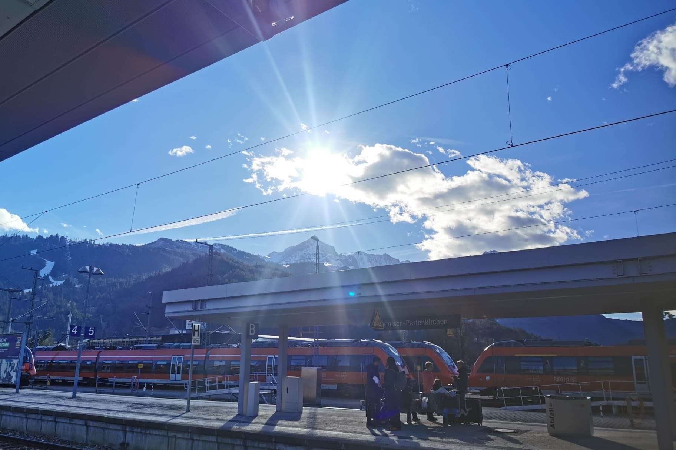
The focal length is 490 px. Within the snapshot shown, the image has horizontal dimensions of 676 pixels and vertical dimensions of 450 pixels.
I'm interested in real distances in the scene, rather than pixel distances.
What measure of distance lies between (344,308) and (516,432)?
5552mm

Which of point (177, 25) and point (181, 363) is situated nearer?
point (177, 25)

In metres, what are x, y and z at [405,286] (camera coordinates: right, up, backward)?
(1.66, -1.52, -12.19)

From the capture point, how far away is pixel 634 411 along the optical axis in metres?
20.7

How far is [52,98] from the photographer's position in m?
5.80

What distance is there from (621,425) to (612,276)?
8295 millimetres

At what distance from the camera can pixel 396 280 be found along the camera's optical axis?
1227cm

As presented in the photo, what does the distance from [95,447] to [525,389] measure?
2036 cm

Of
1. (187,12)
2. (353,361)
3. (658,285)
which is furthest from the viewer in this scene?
(353,361)

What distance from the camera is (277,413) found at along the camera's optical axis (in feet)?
53.4

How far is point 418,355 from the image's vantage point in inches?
1103

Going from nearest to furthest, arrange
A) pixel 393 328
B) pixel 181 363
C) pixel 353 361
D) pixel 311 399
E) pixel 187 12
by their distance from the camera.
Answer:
pixel 187 12 → pixel 393 328 → pixel 311 399 → pixel 353 361 → pixel 181 363

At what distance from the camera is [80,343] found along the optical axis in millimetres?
25703

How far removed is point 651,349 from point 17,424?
59.7 ft

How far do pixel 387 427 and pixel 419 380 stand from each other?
1556cm

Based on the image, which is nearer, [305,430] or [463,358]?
[305,430]

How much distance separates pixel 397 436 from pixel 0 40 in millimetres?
10273

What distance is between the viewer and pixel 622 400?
72.4ft

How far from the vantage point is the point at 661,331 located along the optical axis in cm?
1193

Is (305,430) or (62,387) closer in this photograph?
(305,430)

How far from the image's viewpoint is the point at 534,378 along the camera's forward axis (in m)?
25.1

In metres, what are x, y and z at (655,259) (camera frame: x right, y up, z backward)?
(5.95, -0.66, -9.27)

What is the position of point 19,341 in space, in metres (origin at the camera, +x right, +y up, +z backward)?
(-16.40, -6.03, -25.52)
